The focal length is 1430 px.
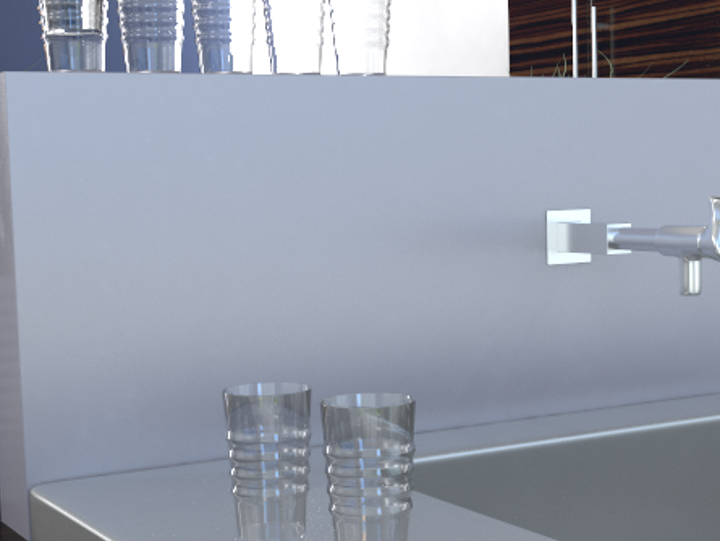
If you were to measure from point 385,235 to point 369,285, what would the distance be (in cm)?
6

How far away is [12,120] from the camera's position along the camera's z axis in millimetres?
1352

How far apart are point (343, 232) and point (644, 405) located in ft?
1.48

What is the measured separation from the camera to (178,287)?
144 centimetres

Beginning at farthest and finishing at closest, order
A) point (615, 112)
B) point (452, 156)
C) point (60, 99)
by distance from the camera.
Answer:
point (615, 112) > point (452, 156) > point (60, 99)

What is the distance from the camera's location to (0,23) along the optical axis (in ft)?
25.3

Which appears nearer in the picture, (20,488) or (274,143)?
(20,488)

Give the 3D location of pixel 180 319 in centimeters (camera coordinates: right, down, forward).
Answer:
(-18, 5, 144)

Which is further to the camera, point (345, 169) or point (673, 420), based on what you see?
point (673, 420)

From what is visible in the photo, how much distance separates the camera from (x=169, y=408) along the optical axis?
144cm

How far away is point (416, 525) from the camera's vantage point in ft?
3.82

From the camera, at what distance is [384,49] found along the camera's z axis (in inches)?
61.8

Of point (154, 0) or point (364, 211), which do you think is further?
point (364, 211)

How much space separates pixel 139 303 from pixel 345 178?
0.26 meters

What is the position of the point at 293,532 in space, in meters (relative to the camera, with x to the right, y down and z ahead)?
(-0.05, 0.21, 1.13)

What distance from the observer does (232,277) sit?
147 cm

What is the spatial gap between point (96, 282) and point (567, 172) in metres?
0.58

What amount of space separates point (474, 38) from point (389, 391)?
17.5 ft

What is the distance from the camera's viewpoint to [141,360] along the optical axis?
142 cm

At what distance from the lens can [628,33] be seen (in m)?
5.68

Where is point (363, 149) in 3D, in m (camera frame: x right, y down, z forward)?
(0.00, -0.13, 1.53)

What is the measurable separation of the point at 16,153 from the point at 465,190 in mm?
502

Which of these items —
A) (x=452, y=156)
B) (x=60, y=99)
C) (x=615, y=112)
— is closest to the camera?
(x=60, y=99)
